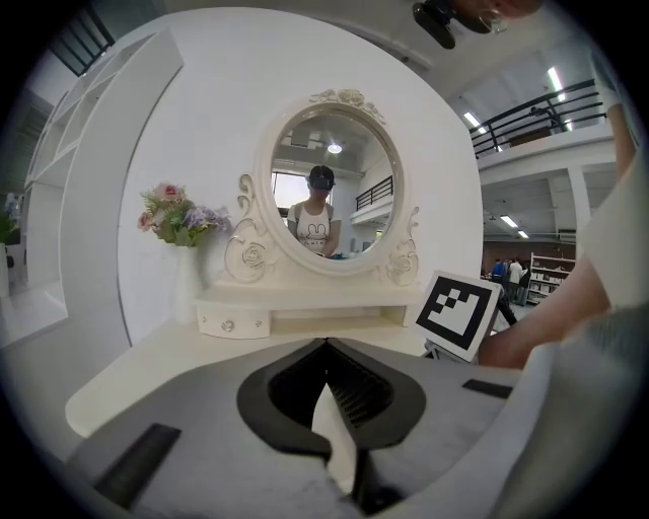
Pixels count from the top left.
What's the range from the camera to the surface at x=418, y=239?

546 mm

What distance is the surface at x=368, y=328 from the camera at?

413 mm

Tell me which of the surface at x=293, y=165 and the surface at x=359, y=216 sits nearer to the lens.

the surface at x=293, y=165

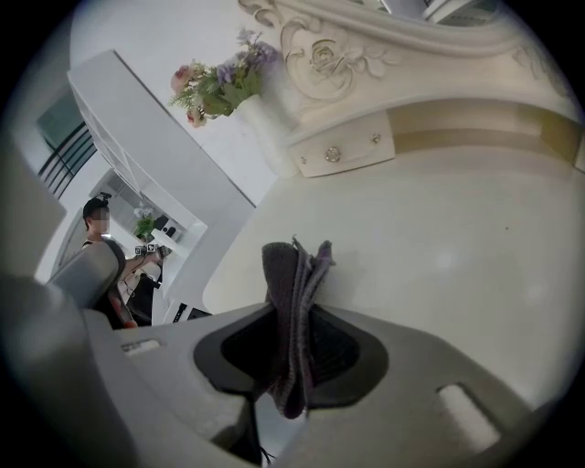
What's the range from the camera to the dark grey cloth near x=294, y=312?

90 mm

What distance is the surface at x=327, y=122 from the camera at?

161 mm

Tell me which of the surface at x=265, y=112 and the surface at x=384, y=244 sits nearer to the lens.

the surface at x=384, y=244

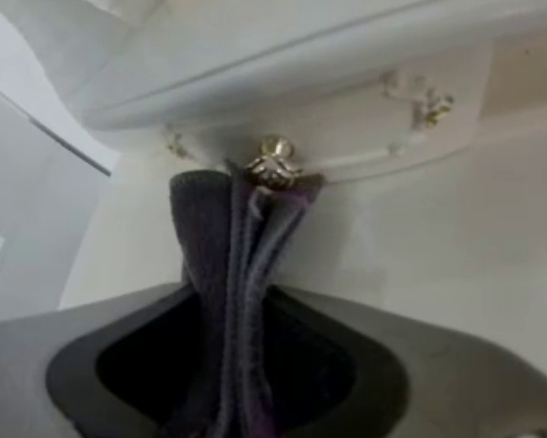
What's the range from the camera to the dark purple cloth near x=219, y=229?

101 mm

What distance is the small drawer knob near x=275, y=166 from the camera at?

116 mm

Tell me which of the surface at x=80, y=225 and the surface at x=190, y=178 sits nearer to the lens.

the surface at x=190, y=178

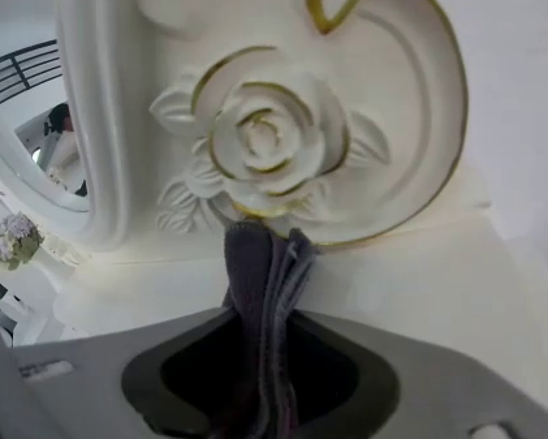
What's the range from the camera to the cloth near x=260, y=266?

102 mm

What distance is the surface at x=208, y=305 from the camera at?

157 mm

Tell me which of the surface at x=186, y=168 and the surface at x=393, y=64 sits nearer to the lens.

the surface at x=393, y=64

